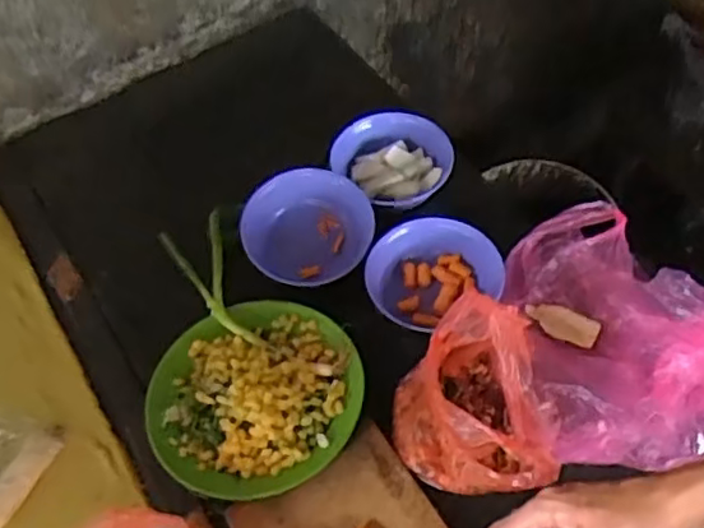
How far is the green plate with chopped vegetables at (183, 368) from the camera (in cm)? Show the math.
Endpoints: (145, 397), (364, 397)
Physical span ≈ 22.0 cm
Apparent span = 364 - 145 = 219 px
Focal length ≈ 760 px
Depth = focal length × physical span / apparent span = 760 × 22.0 / 219 = 76.3 cm
